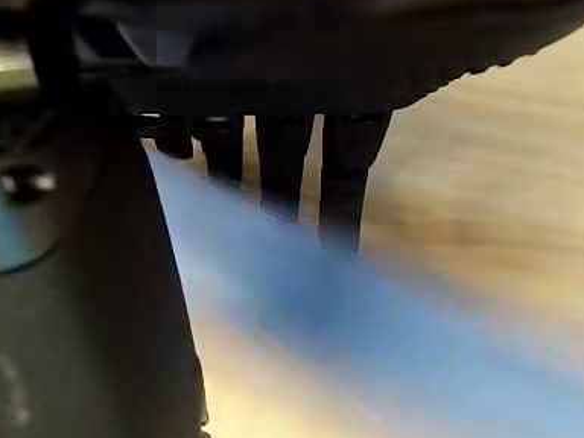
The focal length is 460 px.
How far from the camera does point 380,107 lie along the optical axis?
7.4cm

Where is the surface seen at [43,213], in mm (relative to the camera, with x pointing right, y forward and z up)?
(-26, 47, 1)

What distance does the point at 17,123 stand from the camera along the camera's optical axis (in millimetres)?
50

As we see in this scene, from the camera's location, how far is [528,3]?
53 millimetres

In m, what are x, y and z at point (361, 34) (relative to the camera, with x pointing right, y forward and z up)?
(0.008, 0.054, 0.021)

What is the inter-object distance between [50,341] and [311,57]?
0.046 meters

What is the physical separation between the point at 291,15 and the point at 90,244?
34mm

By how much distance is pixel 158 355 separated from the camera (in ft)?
0.210

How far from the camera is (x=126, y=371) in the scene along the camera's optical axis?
58mm

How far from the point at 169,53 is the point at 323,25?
1.8cm

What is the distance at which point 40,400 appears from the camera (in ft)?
0.172

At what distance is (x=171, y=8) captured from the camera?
4.7cm

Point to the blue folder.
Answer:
[422,342]

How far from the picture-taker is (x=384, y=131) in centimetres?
12.6
